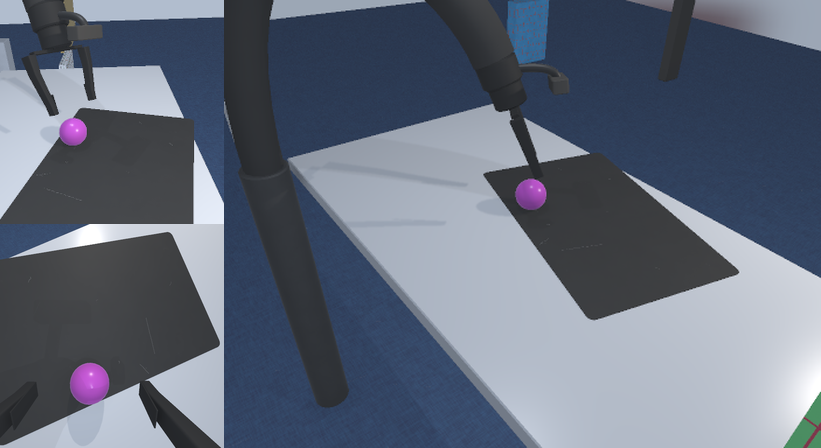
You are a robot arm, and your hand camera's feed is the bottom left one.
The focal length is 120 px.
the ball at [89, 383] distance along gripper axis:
27mm.
